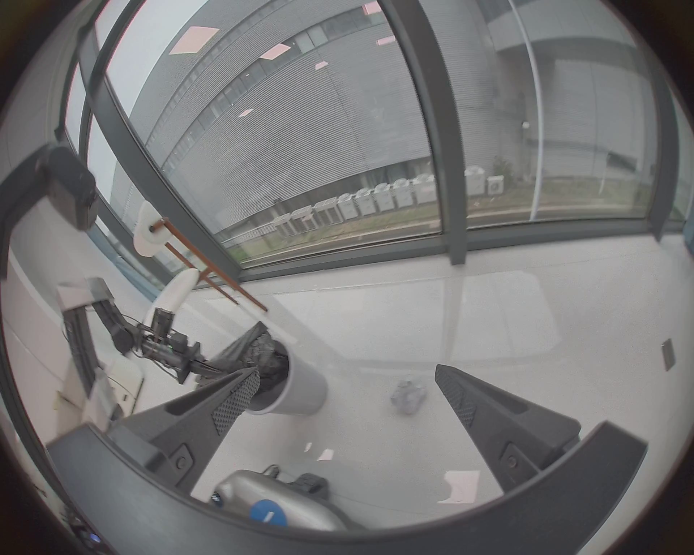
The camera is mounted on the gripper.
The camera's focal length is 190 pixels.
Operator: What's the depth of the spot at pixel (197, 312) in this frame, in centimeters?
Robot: 136.8cm.
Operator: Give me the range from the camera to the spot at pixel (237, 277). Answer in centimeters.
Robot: 129.7cm.
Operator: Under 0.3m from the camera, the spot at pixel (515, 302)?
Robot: No.
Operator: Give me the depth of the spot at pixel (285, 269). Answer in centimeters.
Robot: 112.7cm.
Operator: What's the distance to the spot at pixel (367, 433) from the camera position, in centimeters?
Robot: 45.4cm.
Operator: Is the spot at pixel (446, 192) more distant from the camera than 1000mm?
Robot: No.
